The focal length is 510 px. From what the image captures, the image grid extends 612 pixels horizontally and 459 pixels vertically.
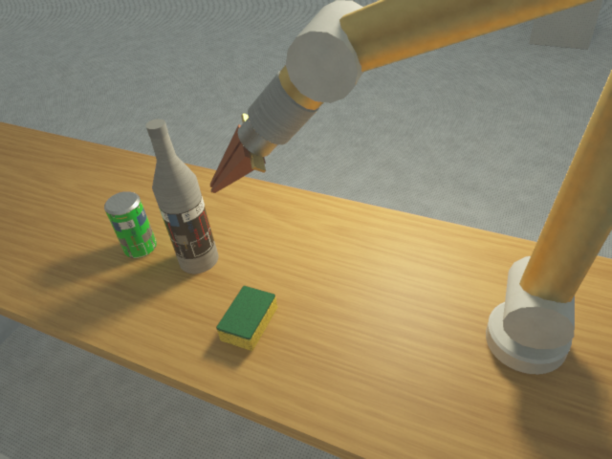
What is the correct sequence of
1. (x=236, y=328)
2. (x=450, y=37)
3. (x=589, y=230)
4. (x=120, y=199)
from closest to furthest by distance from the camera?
(x=450, y=37)
(x=589, y=230)
(x=236, y=328)
(x=120, y=199)

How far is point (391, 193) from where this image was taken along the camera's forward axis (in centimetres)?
208.7

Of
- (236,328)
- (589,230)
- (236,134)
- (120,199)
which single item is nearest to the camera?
(589,230)

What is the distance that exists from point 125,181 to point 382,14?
32.80 inches

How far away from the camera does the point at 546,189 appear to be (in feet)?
6.64

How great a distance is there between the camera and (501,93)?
102.49 inches

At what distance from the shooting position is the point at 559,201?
60.0 cm

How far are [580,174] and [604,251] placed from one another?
4.652 ft

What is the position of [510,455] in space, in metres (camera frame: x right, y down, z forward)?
(0.269, 0.298, 0.673)

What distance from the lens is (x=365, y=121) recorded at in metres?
2.51

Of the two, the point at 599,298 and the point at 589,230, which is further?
the point at 599,298

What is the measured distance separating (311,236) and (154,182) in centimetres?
32.4

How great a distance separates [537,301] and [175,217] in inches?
22.61

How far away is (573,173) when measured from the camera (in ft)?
1.87

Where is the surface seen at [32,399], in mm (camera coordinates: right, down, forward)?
(-815, 505, 1521)

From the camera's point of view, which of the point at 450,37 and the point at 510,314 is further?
the point at 510,314

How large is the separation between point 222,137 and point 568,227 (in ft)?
6.88

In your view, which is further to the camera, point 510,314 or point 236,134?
point 236,134

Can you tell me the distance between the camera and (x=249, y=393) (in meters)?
0.77

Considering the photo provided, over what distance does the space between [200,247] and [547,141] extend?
1889 millimetres

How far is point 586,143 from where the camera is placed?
54.1 centimetres

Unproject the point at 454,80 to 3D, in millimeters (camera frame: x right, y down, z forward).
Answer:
(797, -797, 2739)

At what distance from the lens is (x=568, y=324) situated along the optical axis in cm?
67.4
